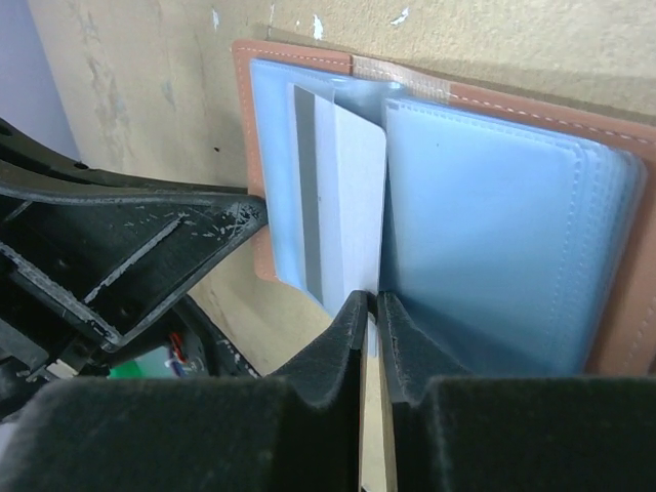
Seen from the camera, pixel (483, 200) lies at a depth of 9.9 cm.
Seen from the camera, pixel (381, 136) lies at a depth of 12.1 cm.
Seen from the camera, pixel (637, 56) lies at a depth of 7.6 cm.
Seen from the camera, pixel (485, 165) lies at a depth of 9.6 cm.
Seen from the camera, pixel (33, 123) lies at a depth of 56.1 cm.
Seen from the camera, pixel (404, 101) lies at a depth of 11.3 cm.
